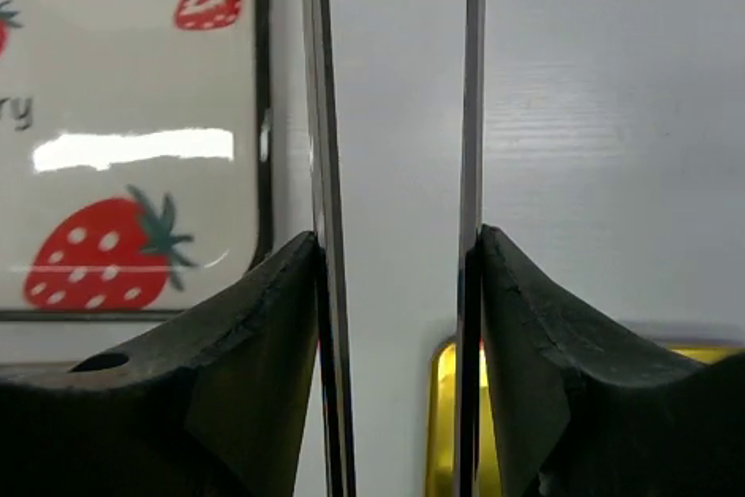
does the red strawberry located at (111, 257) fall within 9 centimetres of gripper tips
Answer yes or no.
No.
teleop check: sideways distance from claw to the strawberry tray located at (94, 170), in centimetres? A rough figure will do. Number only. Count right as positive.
-16
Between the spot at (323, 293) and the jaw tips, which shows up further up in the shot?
The jaw tips.
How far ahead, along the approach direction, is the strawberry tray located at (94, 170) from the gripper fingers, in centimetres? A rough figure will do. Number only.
12
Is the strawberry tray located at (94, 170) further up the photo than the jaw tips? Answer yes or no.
Yes.
